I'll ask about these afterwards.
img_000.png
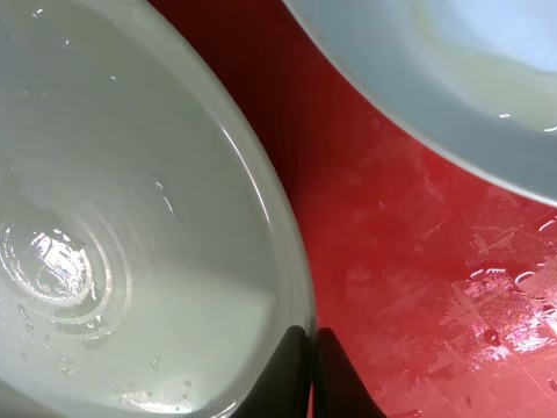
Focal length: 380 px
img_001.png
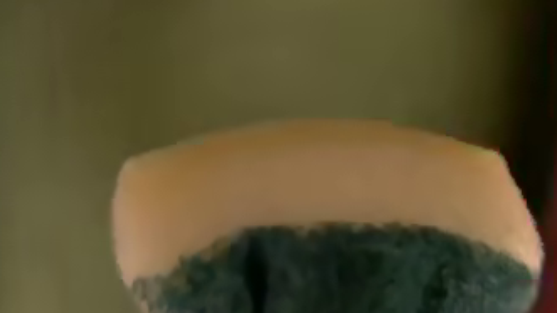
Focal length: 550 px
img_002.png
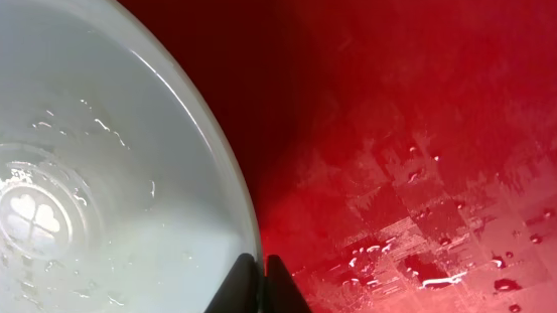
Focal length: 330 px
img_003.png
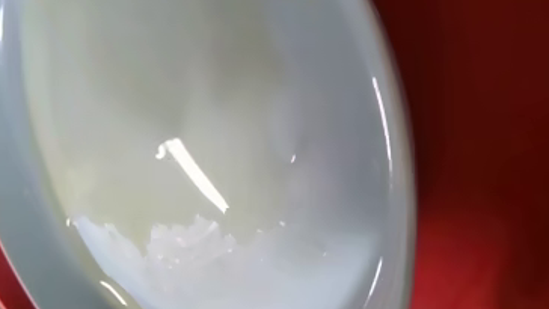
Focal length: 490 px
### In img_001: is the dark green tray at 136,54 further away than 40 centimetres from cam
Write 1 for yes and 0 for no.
0

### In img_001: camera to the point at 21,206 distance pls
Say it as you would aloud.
eighteen centimetres

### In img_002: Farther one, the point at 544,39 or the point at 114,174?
the point at 114,174

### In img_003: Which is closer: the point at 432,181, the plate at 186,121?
the point at 432,181

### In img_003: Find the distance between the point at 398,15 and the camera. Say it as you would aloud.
ten centimetres

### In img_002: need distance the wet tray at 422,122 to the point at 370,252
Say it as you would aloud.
four centimetres

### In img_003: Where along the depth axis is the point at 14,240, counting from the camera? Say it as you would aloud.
nineteen centimetres

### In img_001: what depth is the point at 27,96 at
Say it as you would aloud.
eighteen centimetres

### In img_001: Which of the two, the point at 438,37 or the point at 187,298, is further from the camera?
the point at 438,37

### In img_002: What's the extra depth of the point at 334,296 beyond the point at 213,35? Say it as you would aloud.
two centimetres

